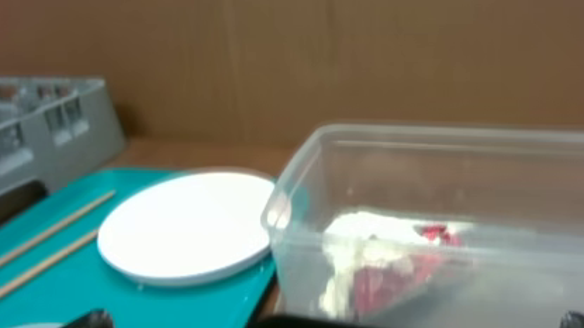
How far apart, point to point, are point (359, 168) and point (565, 158)?
(A) 30.2 cm
(B) 18.6 cm
(C) 11.4 cm
(B)

Which is farther away in this picture, point (505, 141) or point (293, 93)?
(A) point (505, 141)
(B) point (293, 93)
(B)

Pick the nearer of point (565, 158) and point (427, 117).
(A) point (427, 117)
(B) point (565, 158)
(B)

does point (359, 168) sit further than 30 cm away from the lens
(A) No
(B) Yes
(B)

Say the depth of point (206, 35).
(A) 105.8 cm
(B) 39.5 cm
(C) 64.7 cm
(C)

